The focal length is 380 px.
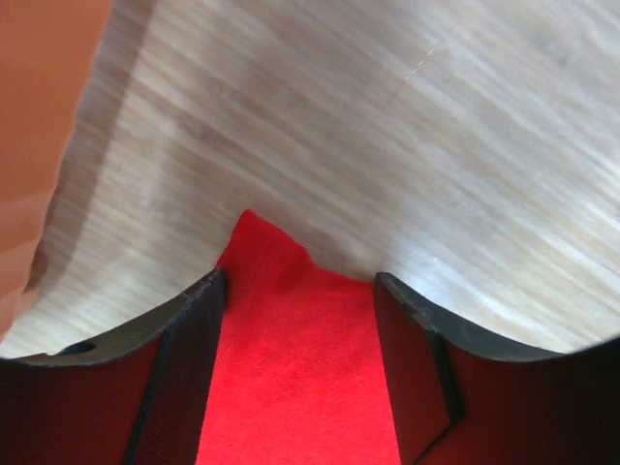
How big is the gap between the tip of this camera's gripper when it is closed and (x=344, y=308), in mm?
21

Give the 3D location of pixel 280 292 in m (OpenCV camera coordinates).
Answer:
(-0.012, 0.023, 0.153)

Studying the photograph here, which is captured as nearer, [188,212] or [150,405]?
[150,405]

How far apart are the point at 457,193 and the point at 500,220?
0.067ft

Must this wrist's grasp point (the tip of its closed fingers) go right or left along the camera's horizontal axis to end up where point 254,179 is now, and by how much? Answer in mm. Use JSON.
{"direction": "left", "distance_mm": 18}

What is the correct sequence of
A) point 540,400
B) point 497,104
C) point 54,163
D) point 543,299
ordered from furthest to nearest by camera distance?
point 543,299 > point 497,104 > point 54,163 > point 540,400

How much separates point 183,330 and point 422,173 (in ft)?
0.322

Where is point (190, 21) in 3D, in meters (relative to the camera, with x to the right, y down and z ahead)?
(-0.041, -0.073, 0.128)

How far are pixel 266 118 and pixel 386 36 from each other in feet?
0.162

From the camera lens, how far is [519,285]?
152 millimetres

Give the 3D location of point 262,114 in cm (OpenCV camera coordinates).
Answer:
(-1.8, -4.3, 13.6)

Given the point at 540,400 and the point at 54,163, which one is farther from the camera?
the point at 54,163

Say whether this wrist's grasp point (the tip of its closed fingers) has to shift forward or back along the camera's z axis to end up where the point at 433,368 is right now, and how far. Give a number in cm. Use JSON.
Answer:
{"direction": "back", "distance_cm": 6.8}

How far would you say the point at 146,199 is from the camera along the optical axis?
14.6 cm

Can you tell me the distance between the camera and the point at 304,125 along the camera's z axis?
0.449ft

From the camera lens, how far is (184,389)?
0.096m

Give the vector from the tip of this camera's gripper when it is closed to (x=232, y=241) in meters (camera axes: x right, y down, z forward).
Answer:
(-0.028, -0.015, 0.000)

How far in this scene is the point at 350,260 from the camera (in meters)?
0.151

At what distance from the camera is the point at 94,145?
0.141m

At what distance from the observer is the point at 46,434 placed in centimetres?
5.0

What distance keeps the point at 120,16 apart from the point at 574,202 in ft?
0.580

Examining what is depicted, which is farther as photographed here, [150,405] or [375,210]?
[375,210]

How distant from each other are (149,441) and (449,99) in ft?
0.439

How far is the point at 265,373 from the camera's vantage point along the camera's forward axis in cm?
16.4

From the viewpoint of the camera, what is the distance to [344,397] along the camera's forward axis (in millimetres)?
167

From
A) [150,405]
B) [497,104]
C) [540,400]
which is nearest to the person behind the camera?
[540,400]
